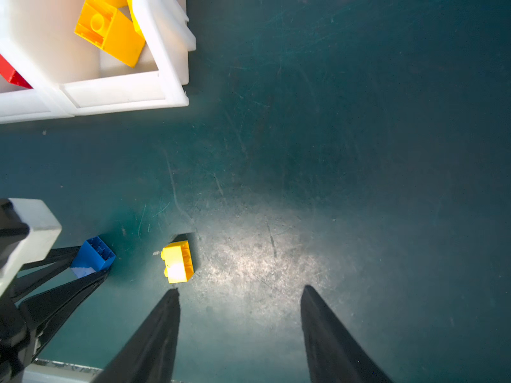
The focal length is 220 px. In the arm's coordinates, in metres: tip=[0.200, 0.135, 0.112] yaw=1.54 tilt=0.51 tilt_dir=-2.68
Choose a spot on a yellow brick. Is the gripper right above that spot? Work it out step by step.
Yellow brick: pixel (177, 262)
Going straight down, the gripper lands at: (261, 234)
Offset right in the image ≈ -0.077 m
Offset up in the image ≈ -0.025 m
Image right, in the arm's axes = (cos(yaw), sin(yaw)) = (cos(1.54), sin(1.54)) = (0.031, 1.000)
Image up, in the arm's axes = (-sin(yaw), cos(yaw)) = (-1.000, 0.031)
Move = offset right * image right + offset up * image up = -0.077 * (0.031, 1.000) + (-0.025) * (-1.000, 0.031) = (0.023, -0.078) m
Target = tip + move = (0.200, 0.135) + (0.023, -0.078) = (0.223, 0.057) m
Distance to move = sqrt(0.023^2 + (-0.078)^2) = 0.081 m
Lined up (within 0.02 m)? 0.081 >= 0.02, so no
